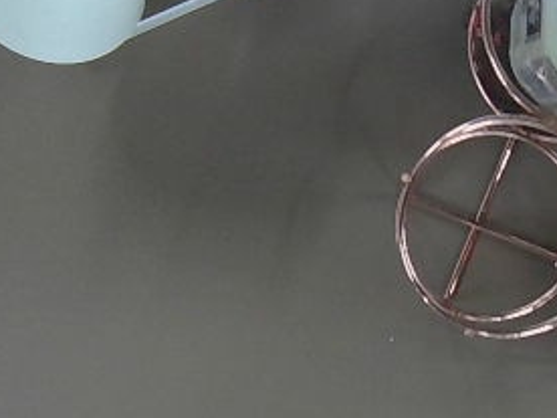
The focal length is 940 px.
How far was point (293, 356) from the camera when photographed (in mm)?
473

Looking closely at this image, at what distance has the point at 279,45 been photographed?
478mm

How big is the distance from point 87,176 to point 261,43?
109 mm

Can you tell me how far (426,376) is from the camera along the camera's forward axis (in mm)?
465

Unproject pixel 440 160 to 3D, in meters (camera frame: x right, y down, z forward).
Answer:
(0.081, -0.024, 0.467)

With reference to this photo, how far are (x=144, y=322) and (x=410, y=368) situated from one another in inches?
5.37

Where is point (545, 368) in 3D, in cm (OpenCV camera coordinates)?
(13.4, 8.0, 45.8)

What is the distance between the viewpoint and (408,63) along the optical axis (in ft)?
1.543

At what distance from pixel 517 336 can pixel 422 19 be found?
0.535 ft

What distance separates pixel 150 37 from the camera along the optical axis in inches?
19.11

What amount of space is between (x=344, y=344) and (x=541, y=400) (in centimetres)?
10.5

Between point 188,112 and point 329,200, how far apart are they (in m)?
0.082

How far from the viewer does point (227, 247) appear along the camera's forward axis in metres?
0.479

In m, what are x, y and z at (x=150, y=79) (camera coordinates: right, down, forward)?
(-0.062, -0.063, 0.485)

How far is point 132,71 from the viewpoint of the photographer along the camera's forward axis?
0.486m

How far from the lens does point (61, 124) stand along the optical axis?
490 mm

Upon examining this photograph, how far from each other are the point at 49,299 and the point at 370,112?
0.187 meters

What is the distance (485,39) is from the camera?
447 millimetres
